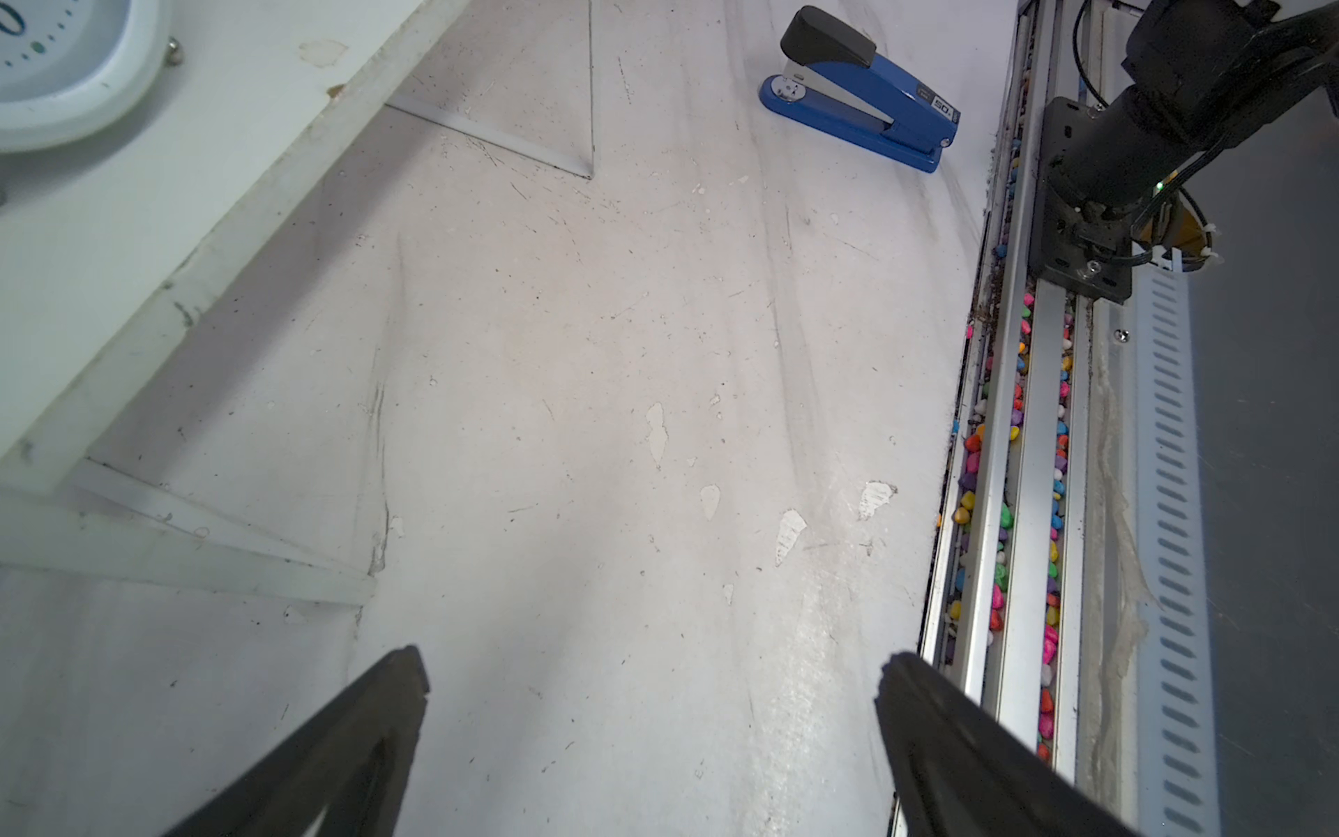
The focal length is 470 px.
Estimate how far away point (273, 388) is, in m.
0.260
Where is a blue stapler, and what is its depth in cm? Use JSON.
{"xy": [844, 91], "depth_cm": 36.8}
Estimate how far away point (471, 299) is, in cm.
29.4
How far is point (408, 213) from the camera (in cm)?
31.3
